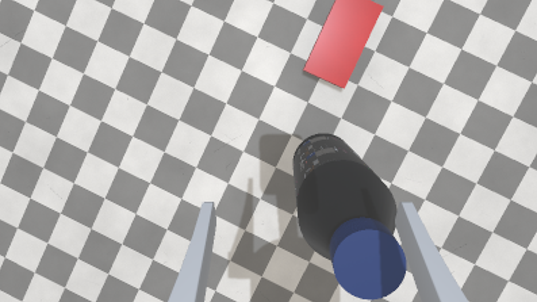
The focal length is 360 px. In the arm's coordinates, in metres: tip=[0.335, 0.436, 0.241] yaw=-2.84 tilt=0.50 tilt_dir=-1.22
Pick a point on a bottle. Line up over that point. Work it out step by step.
Bottle: at (345, 205)
Going straight down, the gripper lands at: (292, 128)
Error right in the picture: about 0.022 m
Error up in the picture: about -0.017 m
Picture right, in the arm's axes = (cos(yaw), sin(yaw)) = (cos(-2.84), sin(-2.84)) = (-0.955, -0.297)
Picture up, in the arm's axes = (-sin(yaw), cos(yaw)) = (0.297, -0.955)
Move = error right * picture right + error up * picture up = 0.022 * (-0.955, -0.297) + (-0.017) * (0.297, -0.955) = (-0.026, 0.010) m
New position = tip + move = (0.335, 0.436) + (-0.026, 0.010) = (0.309, 0.446) m
Distance to move = sqrt((-0.026)^2 + 0.010^2) = 0.028 m
Lined up before the move (within 0.02 m)? 0.028 >= 0.02, so no
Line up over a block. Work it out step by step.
Block: at (342, 38)
Going straight down, the gripper lands at: (292, 128)
Error right in the picture: about 0.041 m
Error up in the picture: about 0.076 m
Picture right, in the arm's axes = (cos(yaw), sin(yaw)) = (cos(-2.84), sin(-2.84)) = (-0.955, -0.297)
Picture up, in the arm's axes = (-sin(yaw), cos(yaw)) = (0.297, -0.955)
Move = error right * picture right + error up * picture up = 0.041 * (-0.955, -0.297) + 0.076 * (0.297, -0.955) = (-0.017, -0.085) m
New position = tip + move = (0.335, 0.436) + (-0.017, -0.085) = (0.318, 0.351) m
Distance to move = sqrt((-0.017)^2 + (-0.085)^2) = 0.087 m
Lined up before the move (within 0.02 m)? 0.087 >= 0.02, so no
